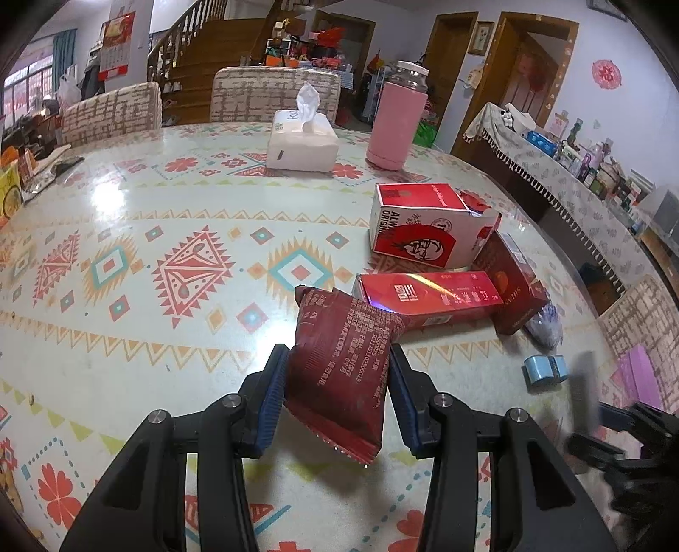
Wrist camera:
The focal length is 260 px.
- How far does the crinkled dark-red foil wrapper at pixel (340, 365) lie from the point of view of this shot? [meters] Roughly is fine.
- Roughly 0.10 m.
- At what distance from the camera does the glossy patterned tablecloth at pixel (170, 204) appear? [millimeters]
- That's 241 mm.
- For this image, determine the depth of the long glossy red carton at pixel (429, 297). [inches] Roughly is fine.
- Somewhere near 7 in.
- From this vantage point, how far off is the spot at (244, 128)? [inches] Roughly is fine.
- I'd say 17 in.
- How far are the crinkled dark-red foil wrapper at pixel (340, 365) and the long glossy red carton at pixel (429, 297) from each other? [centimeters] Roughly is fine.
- Best guess: 11 cm.
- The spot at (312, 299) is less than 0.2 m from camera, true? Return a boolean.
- True
